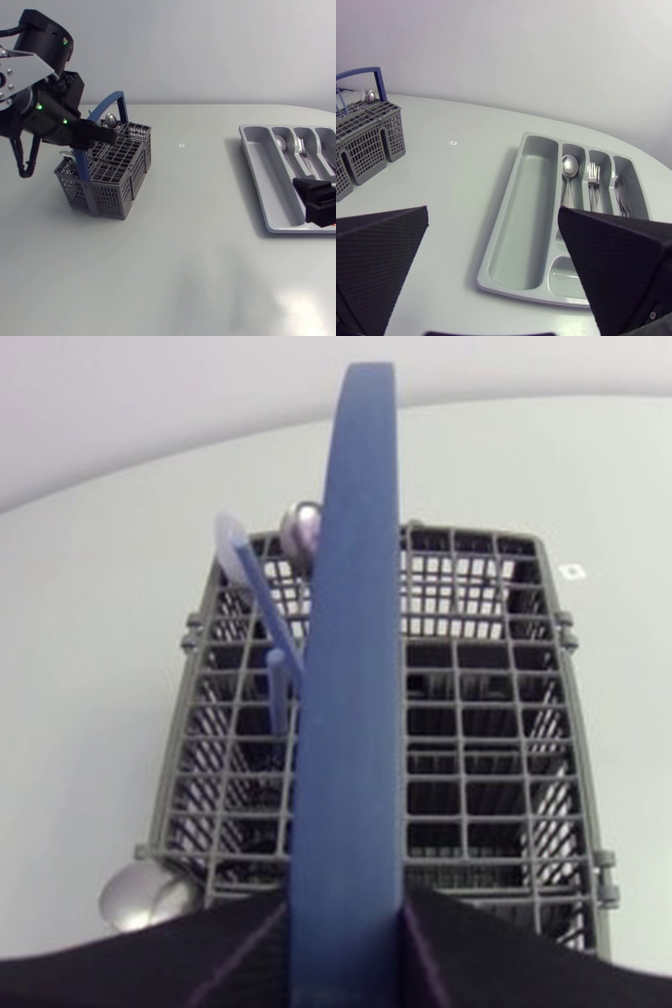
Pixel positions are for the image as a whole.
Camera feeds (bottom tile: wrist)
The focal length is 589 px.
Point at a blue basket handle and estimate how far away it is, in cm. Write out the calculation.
Pixel: (359, 625)
Opposite edges: (300, 718), (400, 718)
Span in pixels = 400 − 300 = 100 px
Real span ≈ 1.8 cm
Distance from the camera = focal length × real span ÷ span in pixels = 589 × 1.8 ÷ 100 = 10.6 cm
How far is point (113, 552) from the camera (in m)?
0.439
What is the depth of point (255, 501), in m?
0.457
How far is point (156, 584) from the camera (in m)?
0.415
